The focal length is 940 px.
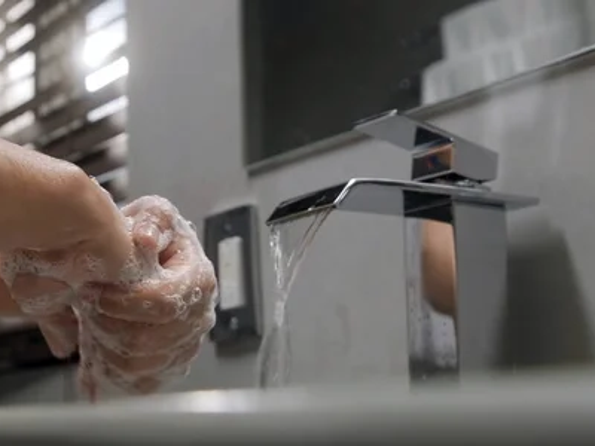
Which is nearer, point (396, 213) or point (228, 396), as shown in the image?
point (228, 396)

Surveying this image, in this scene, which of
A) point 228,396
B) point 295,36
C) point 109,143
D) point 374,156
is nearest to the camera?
point 228,396

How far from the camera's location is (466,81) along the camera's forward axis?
2.52 ft

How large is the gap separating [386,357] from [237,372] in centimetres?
18

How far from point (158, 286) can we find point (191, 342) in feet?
0.20

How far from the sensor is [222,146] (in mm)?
907

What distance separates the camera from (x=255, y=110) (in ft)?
2.94

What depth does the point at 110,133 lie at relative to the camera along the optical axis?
44.5 inches

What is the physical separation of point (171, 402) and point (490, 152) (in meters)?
0.48

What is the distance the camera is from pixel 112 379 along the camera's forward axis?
0.65 meters

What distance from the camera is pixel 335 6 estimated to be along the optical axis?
0.89m

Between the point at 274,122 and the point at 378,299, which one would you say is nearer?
the point at 378,299

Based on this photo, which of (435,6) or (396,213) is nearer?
(396,213)

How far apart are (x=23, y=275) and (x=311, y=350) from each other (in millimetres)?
292

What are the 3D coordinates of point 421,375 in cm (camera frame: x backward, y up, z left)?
(-64, -10, -8)

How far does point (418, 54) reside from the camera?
82cm

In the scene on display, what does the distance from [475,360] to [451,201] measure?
11cm

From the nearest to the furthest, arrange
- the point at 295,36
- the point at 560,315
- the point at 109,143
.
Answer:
the point at 560,315 → the point at 295,36 → the point at 109,143

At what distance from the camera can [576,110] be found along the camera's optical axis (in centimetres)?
64

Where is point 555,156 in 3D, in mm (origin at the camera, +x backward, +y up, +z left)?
(-654, 45, -177)

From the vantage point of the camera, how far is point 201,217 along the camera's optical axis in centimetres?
92

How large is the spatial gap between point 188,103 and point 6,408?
2.37 feet

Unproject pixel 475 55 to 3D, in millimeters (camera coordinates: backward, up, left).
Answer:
(-771, 136, -144)
